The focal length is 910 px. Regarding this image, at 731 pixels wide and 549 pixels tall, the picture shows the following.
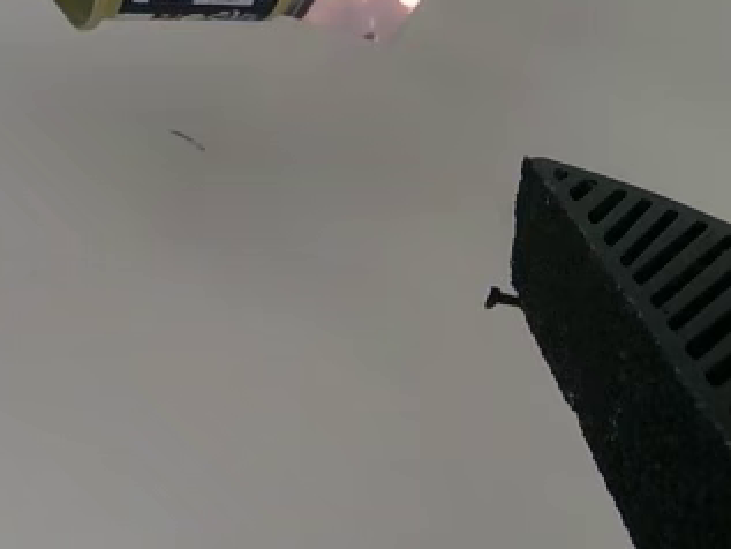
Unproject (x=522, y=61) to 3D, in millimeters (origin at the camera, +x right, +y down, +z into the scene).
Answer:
(60, -83, 353)

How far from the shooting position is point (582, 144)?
1.100ft

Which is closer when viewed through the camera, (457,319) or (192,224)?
(457,319)

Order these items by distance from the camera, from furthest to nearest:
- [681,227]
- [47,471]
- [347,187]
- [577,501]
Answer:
[347,187], [47,471], [577,501], [681,227]

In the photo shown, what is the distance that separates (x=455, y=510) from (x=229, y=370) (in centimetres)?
9.0

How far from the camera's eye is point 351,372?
1.029 ft

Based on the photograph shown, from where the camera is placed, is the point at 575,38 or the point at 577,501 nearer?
the point at 577,501

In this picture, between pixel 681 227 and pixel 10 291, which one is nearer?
pixel 681 227

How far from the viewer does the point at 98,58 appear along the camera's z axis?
387mm

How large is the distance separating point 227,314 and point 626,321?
24.6cm

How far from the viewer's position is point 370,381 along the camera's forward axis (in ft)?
1.021

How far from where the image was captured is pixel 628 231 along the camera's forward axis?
0.103 m

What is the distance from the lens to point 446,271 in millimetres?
323

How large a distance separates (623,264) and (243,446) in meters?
0.227

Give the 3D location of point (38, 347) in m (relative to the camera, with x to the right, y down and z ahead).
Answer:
(-0.123, 0.027, 0.334)

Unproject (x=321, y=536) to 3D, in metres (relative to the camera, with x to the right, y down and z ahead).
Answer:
(-0.014, 0.082, 0.293)

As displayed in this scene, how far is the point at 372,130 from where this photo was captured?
351 millimetres

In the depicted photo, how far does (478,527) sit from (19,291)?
192 millimetres

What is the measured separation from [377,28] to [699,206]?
0.143m

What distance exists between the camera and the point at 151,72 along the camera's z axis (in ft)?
1.245

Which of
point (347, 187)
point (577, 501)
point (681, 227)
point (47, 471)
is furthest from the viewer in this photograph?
point (347, 187)

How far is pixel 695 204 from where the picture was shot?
1.049ft

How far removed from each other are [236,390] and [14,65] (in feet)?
0.633
